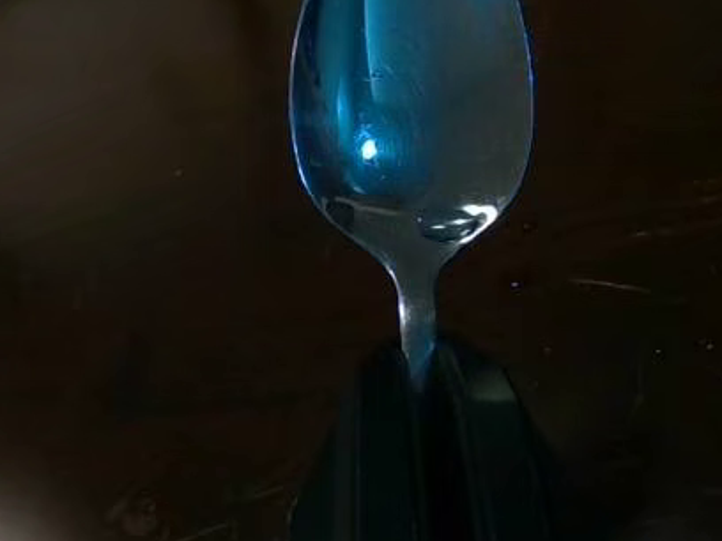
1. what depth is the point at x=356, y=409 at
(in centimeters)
8.8 centimeters
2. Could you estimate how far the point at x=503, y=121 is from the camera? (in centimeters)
12.1 centimeters
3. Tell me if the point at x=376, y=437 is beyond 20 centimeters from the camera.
No
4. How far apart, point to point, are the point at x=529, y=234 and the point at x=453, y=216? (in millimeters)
106 millimeters
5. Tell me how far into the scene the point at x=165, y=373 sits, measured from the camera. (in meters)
0.232 meters
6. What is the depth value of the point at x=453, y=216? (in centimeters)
11.8 centimeters
